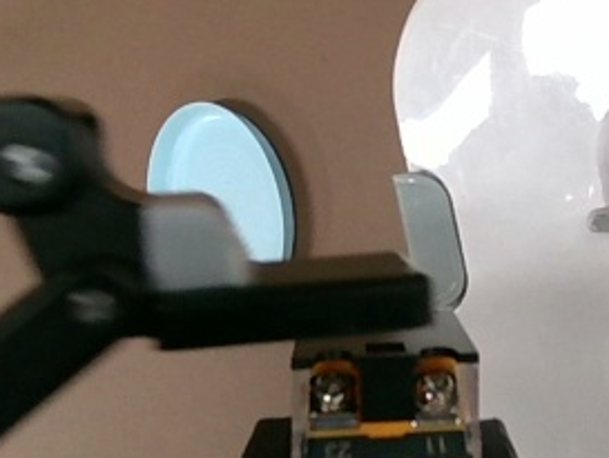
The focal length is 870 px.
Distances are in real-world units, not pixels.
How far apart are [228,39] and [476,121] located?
0.398 m

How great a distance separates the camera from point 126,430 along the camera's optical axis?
0.962 metres

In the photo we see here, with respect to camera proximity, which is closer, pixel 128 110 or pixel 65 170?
pixel 65 170

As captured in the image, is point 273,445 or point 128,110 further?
point 128,110

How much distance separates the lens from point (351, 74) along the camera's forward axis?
629 mm

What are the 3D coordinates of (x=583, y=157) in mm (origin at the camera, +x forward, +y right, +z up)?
(332, 111, 28)

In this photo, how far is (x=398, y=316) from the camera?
0.132 metres

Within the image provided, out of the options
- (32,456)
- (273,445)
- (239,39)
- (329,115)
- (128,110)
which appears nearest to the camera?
(273,445)

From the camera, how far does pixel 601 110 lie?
1.055ft

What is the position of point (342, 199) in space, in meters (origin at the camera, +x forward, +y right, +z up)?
(0.659, 0.030, 0.022)

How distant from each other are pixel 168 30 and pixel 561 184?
519 millimetres

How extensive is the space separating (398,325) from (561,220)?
0.232 m

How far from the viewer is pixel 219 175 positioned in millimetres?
756

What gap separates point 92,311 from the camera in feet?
0.419

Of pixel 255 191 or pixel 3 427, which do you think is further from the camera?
pixel 255 191

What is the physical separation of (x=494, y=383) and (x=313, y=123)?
326 millimetres

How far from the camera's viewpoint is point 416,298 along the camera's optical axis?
0.132m

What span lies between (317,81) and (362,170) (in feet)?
0.258

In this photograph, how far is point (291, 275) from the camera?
0.446ft

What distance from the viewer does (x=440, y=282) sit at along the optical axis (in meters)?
0.396

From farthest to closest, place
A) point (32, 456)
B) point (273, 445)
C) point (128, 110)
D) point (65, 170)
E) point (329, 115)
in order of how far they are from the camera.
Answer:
point (32, 456) > point (128, 110) > point (329, 115) > point (273, 445) > point (65, 170)

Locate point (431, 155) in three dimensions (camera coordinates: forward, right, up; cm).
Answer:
(38.8, 5.8, 3.3)

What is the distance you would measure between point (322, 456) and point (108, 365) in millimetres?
872
